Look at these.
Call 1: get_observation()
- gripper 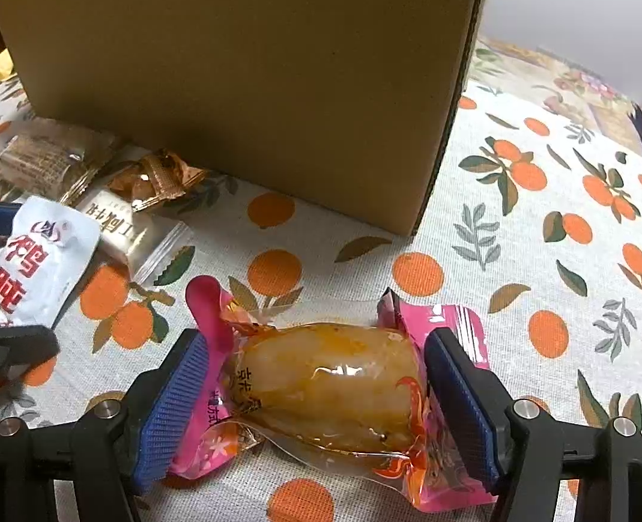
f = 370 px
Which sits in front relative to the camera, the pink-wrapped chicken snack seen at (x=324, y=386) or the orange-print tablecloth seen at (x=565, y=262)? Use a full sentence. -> Comparing the pink-wrapped chicken snack seen at (x=324, y=386) with the orange-print tablecloth seen at (x=565, y=262), the nearer to the camera is the pink-wrapped chicken snack.
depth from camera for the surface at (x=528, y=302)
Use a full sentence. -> The surface at (x=528, y=302) appears at a camera distance of 5.3in.
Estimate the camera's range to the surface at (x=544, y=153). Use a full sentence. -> The surface at (x=544, y=153) appears at a camera distance of 7.5in.
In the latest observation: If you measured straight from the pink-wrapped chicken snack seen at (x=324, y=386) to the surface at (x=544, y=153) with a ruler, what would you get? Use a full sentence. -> A string stretched from the pink-wrapped chicken snack seen at (x=324, y=386) to the surface at (x=544, y=153) would measure 7.8in.
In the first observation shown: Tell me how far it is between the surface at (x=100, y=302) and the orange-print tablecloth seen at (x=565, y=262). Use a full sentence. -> Going straight from the surface at (x=100, y=302) to the orange-print tablecloth seen at (x=565, y=262) covers 8.0in.
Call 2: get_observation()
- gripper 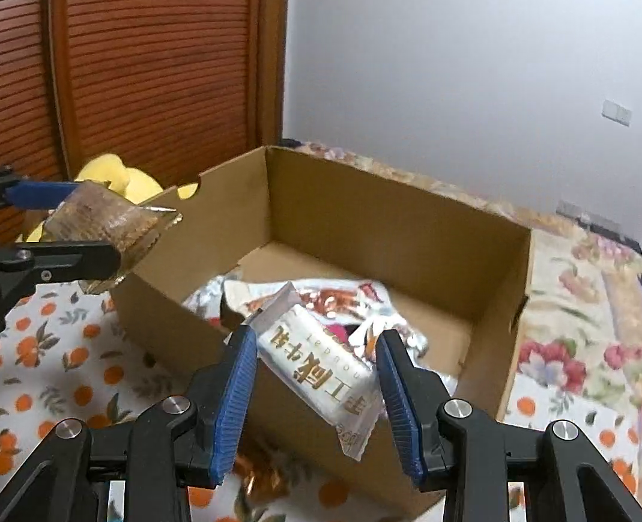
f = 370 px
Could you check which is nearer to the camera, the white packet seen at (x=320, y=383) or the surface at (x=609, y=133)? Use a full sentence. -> Measured from the camera, the closer of the white packet seen at (x=320, y=383) and the surface at (x=609, y=133) is the white packet seen at (x=320, y=383).
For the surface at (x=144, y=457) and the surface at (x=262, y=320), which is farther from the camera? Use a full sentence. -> Looking at the surface at (x=144, y=457) and the surface at (x=262, y=320), the one further back is the surface at (x=262, y=320).
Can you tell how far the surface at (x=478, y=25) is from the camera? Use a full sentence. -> The estimated depth of the surface at (x=478, y=25) from the camera is 56.5in.
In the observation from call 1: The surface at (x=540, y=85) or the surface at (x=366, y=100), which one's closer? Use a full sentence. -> Of the two, the surface at (x=366, y=100) and the surface at (x=540, y=85), the one nearest the camera is the surface at (x=366, y=100).
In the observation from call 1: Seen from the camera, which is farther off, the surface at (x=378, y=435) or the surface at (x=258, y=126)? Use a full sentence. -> Checking the surface at (x=378, y=435) against the surface at (x=258, y=126), the farther from the camera turns out to be the surface at (x=258, y=126).
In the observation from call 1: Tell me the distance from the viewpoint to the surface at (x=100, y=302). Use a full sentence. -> The surface at (x=100, y=302) is at a depth of 5.1in.
